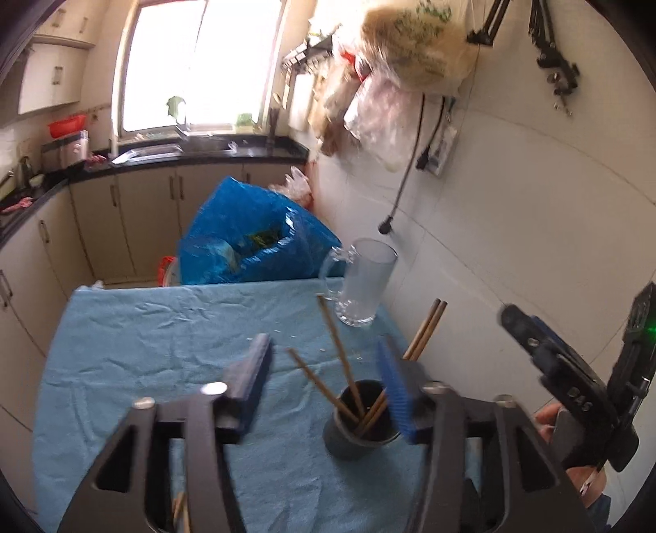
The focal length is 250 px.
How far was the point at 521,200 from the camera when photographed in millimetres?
313

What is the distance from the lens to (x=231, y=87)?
1.32 meters

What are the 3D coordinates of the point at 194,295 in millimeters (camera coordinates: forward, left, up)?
(445, 257, -41)

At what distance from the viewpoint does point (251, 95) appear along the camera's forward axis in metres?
1.41

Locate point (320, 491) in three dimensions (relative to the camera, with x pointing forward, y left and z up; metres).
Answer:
(0.225, 0.007, -0.268)

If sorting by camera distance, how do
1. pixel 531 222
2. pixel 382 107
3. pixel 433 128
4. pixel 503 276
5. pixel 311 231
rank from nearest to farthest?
pixel 531 222, pixel 503 276, pixel 433 128, pixel 382 107, pixel 311 231

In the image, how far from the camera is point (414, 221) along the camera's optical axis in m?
0.58

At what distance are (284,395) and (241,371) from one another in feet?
0.92

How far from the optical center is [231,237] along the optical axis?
699mm

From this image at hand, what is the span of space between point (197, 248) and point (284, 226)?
244mm

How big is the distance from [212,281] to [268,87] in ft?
4.93

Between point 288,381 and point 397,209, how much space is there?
50.0 centimetres

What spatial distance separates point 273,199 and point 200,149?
33.30 inches

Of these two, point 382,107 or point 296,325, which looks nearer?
point 296,325

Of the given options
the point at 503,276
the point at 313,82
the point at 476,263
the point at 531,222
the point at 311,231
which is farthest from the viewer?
the point at 313,82

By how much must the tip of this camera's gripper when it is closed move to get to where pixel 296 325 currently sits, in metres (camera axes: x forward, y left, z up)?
(0.316, 0.052, -0.057)

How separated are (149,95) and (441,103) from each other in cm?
189.8

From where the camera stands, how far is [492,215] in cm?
37.5

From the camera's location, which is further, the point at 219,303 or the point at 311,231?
the point at 311,231

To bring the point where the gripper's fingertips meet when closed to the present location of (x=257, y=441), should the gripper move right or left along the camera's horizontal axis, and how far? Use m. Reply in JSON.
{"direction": "left", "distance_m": 0.088}

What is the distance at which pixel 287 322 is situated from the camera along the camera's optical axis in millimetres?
448

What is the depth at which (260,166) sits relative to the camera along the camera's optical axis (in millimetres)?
1215

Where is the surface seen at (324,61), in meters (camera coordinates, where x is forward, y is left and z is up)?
(0.925, 0.004, 1.064)

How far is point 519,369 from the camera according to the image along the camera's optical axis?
32.4 cm

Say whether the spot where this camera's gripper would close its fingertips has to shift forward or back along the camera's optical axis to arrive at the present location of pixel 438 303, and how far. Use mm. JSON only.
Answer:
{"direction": "forward", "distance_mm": 125}

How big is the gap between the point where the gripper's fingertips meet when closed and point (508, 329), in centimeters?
13.6
